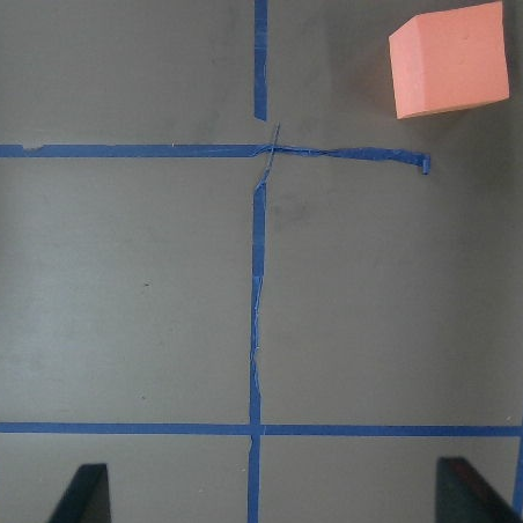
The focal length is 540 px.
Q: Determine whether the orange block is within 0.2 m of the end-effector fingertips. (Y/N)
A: N.
